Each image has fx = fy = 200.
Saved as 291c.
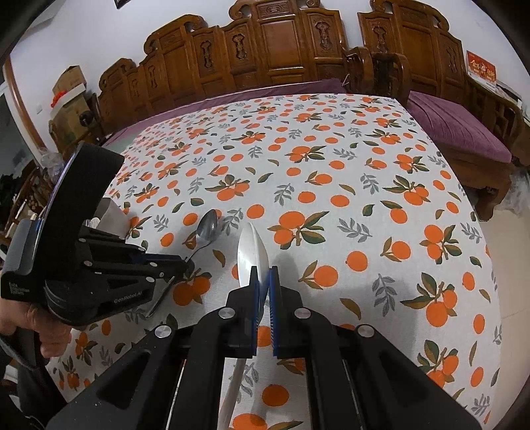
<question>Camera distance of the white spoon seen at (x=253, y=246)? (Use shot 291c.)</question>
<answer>14.3 cm</answer>
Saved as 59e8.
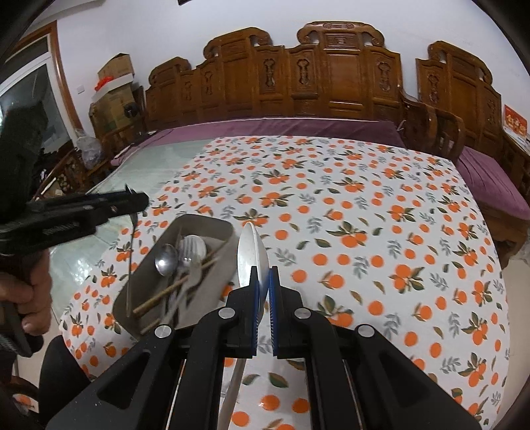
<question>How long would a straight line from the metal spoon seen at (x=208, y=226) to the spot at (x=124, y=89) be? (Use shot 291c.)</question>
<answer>183.9 cm</answer>
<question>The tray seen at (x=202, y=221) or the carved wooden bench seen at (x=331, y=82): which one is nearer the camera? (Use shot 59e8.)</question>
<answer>the tray</answer>
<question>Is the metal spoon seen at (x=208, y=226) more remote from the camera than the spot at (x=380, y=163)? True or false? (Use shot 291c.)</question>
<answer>false</answer>
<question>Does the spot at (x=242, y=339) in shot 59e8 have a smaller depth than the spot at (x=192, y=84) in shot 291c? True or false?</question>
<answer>true</answer>
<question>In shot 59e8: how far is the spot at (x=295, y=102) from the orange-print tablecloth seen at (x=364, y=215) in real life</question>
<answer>105.2 cm</answer>
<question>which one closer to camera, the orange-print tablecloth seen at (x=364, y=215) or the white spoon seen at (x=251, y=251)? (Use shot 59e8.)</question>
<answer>the white spoon</answer>
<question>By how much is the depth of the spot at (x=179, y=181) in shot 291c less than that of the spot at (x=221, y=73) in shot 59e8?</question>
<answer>83.1 cm</answer>
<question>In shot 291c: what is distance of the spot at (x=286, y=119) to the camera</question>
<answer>38.0 cm</answer>
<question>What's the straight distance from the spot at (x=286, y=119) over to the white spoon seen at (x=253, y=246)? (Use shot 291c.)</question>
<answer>33.4 cm</answer>
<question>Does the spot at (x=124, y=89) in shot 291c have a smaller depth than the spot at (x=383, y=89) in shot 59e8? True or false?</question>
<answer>false</answer>
